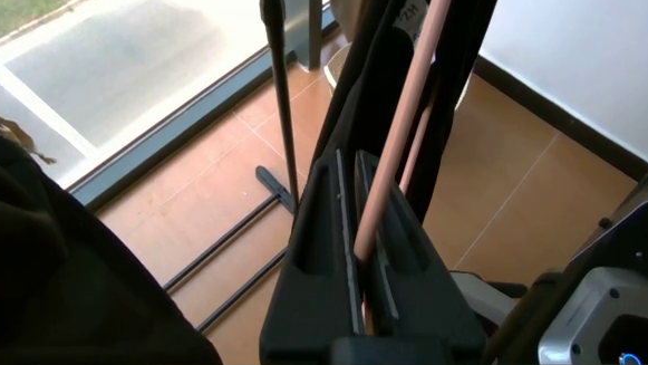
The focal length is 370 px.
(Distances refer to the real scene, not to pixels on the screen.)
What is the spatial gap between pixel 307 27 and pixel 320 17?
59 millimetres

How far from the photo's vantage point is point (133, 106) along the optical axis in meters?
1.226

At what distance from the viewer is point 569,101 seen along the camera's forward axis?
1.246 meters

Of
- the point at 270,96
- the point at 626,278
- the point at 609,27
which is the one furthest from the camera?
the point at 270,96

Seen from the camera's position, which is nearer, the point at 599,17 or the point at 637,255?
the point at 637,255

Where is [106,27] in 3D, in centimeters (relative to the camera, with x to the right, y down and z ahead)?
(-60.7, -43.3, 98.8)

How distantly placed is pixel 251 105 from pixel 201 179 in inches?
13.61

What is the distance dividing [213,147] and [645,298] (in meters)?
1.202

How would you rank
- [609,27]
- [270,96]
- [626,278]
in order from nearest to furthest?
[626,278]
[609,27]
[270,96]

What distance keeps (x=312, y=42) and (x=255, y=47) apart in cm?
24.2

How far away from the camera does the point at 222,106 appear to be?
1.320 metres

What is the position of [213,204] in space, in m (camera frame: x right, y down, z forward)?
(-0.364, 0.072, 1.185)

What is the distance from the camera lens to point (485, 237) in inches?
46.10

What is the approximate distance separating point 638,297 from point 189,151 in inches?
48.75

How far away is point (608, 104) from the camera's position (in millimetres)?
1159

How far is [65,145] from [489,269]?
1410 mm

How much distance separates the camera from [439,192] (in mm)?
1237

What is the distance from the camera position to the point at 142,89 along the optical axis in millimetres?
1206

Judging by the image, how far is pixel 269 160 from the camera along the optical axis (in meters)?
1.262

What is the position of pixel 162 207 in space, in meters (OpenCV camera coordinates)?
(-0.532, 0.080, 1.179)

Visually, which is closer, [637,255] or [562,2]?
[637,255]

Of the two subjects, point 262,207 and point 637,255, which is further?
point 262,207

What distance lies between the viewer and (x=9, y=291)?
261mm
